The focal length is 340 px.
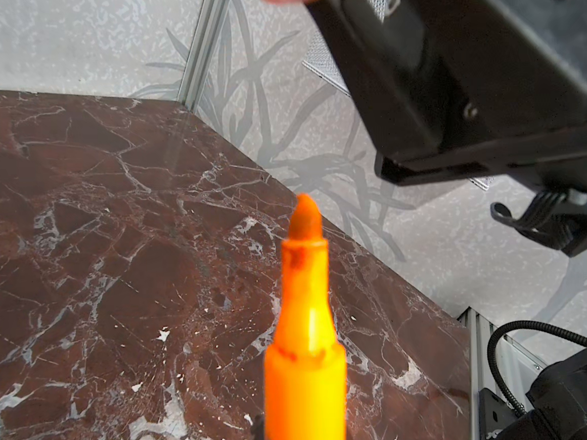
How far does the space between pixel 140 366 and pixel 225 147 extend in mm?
476

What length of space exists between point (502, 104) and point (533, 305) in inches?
26.28

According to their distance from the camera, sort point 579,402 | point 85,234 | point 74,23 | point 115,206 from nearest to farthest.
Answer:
point 579,402 → point 85,234 → point 115,206 → point 74,23

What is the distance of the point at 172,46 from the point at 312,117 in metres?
0.306

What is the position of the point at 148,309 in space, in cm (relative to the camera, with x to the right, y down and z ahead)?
(-13.1, 7.8, 30.9)

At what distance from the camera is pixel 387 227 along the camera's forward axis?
0.676m

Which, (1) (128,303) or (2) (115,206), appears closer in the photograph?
(1) (128,303)

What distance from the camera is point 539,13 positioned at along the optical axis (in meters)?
0.064

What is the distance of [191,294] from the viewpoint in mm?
346

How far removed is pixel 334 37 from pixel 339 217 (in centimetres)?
64.3

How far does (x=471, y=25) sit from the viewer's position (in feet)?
0.216

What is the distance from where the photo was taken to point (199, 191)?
0.510 metres

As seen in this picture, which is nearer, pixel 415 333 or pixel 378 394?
pixel 378 394

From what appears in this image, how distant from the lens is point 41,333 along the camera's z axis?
0.825 feet

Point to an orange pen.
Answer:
(306, 368)

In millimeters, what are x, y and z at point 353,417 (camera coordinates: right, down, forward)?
(59, 181, 316)

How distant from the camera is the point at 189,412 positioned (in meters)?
0.252

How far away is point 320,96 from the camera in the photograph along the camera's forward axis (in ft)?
2.235
